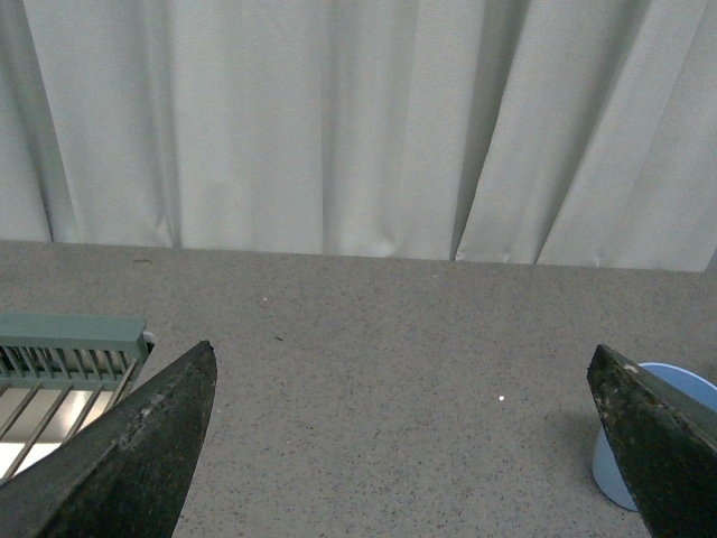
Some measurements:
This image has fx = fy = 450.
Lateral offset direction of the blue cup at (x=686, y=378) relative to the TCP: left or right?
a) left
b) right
b
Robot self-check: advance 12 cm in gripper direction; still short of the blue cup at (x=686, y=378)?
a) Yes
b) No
a
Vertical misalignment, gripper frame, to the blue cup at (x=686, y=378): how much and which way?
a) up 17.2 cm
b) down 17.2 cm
b
